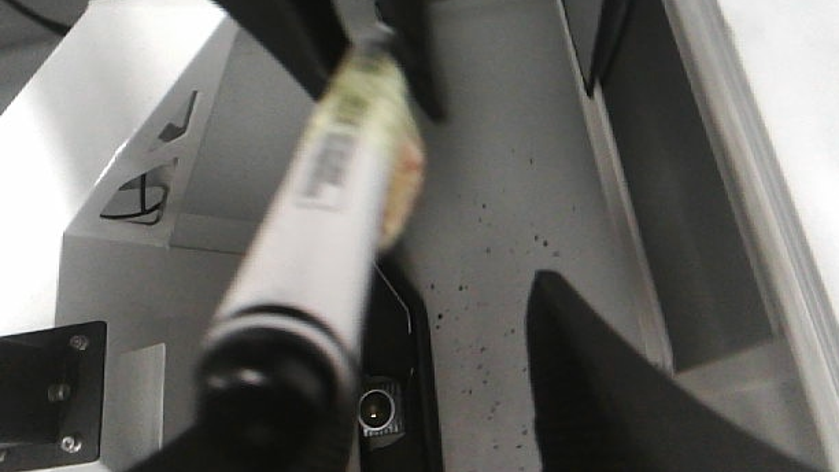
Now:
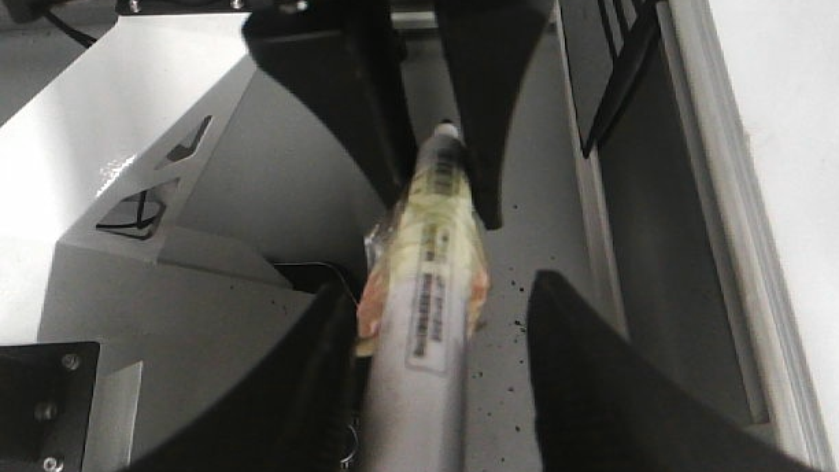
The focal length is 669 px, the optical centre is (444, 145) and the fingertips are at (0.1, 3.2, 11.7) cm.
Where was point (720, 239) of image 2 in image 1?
[720, 151]
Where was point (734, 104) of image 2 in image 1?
out of view
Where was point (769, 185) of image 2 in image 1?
[758, 79]
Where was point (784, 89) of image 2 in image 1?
out of view
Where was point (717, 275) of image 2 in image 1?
[727, 198]
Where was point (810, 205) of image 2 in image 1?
[802, 93]
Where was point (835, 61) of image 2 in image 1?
out of view
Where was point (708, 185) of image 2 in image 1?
[700, 94]
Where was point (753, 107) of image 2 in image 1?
out of view
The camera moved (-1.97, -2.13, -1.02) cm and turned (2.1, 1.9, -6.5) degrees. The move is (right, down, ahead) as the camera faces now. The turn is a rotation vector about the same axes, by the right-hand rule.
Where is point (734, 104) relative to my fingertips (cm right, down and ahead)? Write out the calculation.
Match in image 1: out of view, so can't triangulate
Depth ≈ 32.0 cm
Right of the camera ≈ 13.7 cm
Down from the camera ≈ -1.9 cm
Offset = (right, down, depth) - fingertips = (13.7, -1.9, 32.0) - (0.1, 3.2, 11.7) = (13.6, -5.1, 20.3) cm
Between the fingers? no
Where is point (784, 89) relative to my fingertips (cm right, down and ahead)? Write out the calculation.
Match in image 1: out of view, so can't triangulate
Depth ≈ 30.6 cm
Right of the camera ≈ 15.4 cm
Down from the camera ≈ -2.5 cm
Offset = (right, down, depth) - fingertips = (15.4, -2.5, 30.6) - (0.1, 3.2, 11.7) = (15.3, -5.7, 18.9) cm
Between the fingers? no
